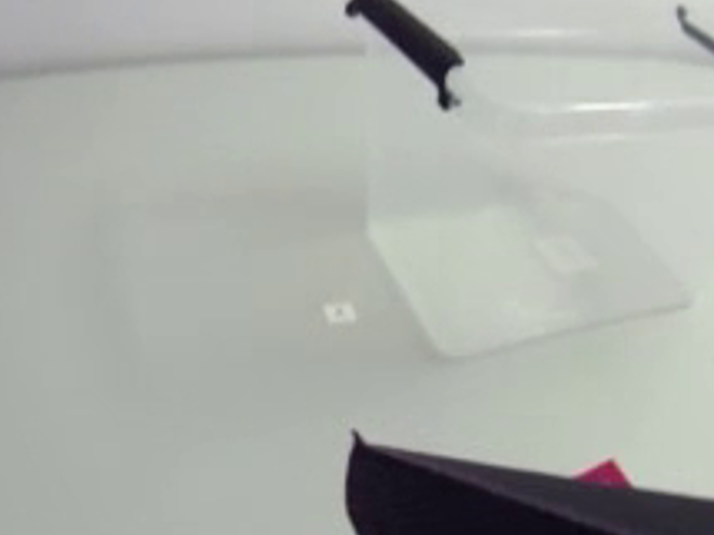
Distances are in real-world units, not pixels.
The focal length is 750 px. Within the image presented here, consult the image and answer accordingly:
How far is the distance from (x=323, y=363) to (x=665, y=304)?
0.257 meters

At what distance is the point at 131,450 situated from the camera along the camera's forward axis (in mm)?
368

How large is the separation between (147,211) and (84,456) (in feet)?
0.719

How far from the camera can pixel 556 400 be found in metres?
0.439

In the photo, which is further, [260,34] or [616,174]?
[260,34]

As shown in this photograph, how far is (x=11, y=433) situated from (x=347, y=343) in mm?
201

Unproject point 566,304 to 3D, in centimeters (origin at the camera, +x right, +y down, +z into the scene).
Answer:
(13.6, 2.3, 47.2)

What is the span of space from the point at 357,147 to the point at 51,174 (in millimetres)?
252

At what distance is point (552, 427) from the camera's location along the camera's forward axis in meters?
0.424

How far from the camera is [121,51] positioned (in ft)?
2.320

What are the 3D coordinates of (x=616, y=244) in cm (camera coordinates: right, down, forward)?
(15.6, -1.3, 43.0)

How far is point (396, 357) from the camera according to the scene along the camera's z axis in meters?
0.450

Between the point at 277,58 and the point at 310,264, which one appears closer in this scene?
the point at 310,264

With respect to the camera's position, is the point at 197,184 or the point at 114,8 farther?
the point at 114,8

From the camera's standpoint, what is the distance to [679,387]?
0.462m

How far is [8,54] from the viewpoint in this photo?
2.180 feet

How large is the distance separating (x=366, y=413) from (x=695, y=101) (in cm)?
24.4

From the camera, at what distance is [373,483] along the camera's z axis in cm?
10.6

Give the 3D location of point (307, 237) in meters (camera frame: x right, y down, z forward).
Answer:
(-0.035, -0.021, 0.527)

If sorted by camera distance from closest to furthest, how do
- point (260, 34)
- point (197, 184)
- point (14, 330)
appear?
point (14, 330), point (197, 184), point (260, 34)

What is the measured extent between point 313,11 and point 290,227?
319 mm

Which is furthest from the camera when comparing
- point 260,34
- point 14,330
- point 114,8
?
point 260,34

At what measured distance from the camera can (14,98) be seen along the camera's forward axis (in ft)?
2.104
